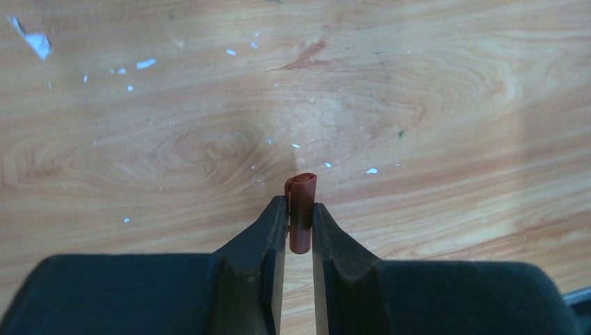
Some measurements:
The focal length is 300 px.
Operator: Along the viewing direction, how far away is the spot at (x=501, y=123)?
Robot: The scene depth at the spot at (x=501, y=123) is 7 inches.
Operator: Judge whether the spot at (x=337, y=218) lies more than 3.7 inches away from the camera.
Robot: Yes
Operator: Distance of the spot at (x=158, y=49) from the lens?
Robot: The spot at (x=158, y=49) is at a depth of 5 inches.
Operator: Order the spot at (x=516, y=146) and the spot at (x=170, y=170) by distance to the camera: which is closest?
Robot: Of the spot at (x=516, y=146) and the spot at (x=170, y=170), nearest the camera position is the spot at (x=170, y=170).
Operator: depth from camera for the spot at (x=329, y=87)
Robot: From the viewpoint of this photo, the spot at (x=329, y=87) is 6 inches away.
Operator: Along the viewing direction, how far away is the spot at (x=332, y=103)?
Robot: In camera coordinates, the spot at (x=332, y=103) has a depth of 6 inches.
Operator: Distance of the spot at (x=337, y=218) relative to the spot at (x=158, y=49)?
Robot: The segment joining the spot at (x=158, y=49) and the spot at (x=337, y=218) has a length of 5 inches.
